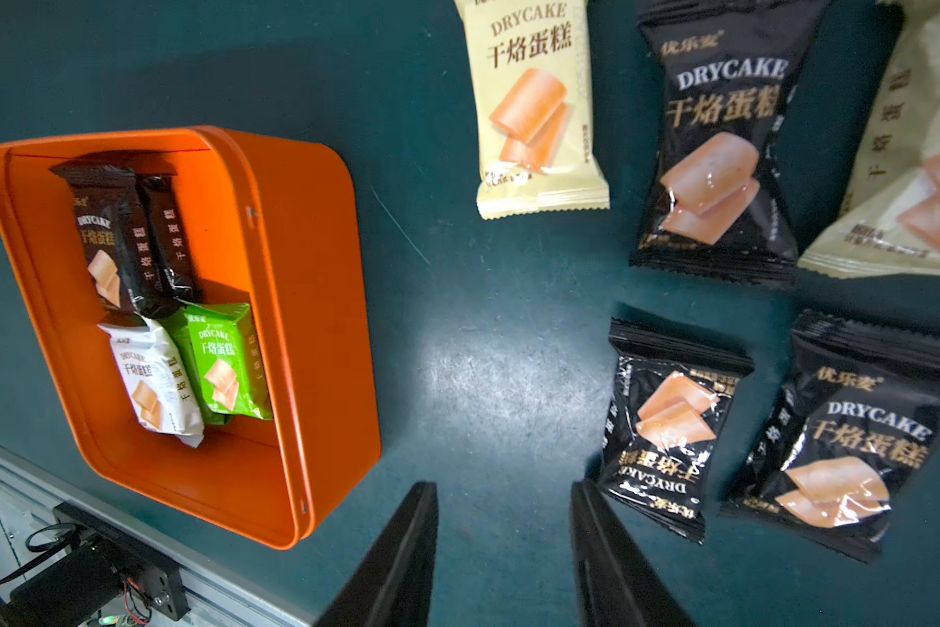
the move, not forward, that aims the claw at the black cookie packet at pixel x=729, y=48?
6.5 centimetres right, 10.5 centimetres up
What is the remaining forward travel for the fingers to reach the black cookie packet at pixel x=729, y=48?
6.3 centimetres
Which way to the white packet at pixel x=151, y=369 from the tool tip, left or right?
Left
State the distance between the gripper fingertips and the green packet at pixel x=221, y=325.
21.3 centimetres
